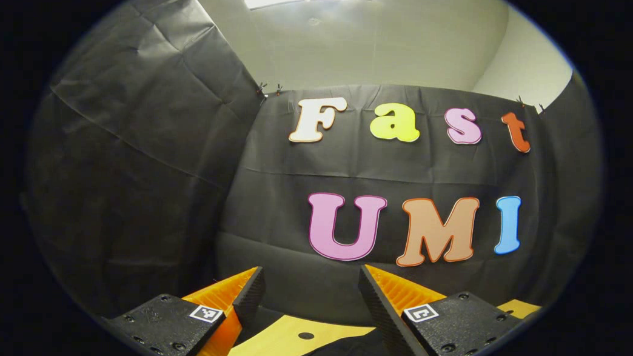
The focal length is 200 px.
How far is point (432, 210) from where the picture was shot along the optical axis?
61.8 cm

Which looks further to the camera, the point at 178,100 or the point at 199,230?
the point at 199,230

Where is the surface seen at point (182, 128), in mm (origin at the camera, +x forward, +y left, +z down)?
(551, 484, -202)

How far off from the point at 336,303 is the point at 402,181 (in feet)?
1.94

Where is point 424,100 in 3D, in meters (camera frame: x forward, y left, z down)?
(0.798, -0.552, -0.443)

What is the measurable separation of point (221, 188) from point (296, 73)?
42.59 inches

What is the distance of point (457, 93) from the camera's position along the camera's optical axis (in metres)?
0.73

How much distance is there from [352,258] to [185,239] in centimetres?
63.0

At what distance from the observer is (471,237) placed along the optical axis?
1.761ft

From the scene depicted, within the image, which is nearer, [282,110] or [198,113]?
[198,113]

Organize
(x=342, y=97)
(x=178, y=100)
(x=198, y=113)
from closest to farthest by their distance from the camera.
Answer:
(x=178, y=100) → (x=198, y=113) → (x=342, y=97)

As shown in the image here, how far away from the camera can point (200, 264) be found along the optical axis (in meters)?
0.63

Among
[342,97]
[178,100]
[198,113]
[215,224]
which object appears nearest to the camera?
[178,100]

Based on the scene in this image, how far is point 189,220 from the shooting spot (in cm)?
60.3

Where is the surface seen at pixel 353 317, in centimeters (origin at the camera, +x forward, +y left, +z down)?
(54.1, -14.2, 60.7)

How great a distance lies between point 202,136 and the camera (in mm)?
665

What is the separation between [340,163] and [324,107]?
40.8 centimetres

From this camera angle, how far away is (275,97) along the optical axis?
1.11 metres

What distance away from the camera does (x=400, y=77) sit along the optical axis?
1.05 m

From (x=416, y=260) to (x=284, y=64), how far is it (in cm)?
160.3

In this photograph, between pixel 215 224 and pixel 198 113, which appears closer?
pixel 198 113

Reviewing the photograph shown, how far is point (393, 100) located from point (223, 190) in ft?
3.23

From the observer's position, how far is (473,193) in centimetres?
57.8
